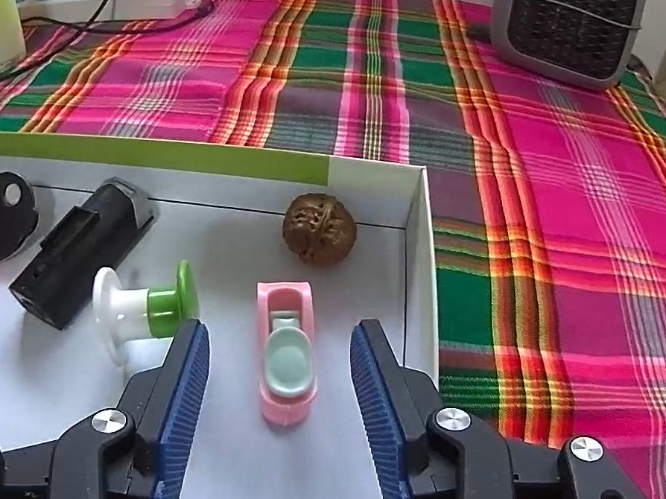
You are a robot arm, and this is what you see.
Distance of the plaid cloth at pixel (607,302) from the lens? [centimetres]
16.1 cm
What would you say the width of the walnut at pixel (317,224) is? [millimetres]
29 mm
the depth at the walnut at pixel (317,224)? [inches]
6.6 in
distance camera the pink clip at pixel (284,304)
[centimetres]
15.1 cm
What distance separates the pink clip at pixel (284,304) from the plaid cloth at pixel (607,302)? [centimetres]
14.4 cm
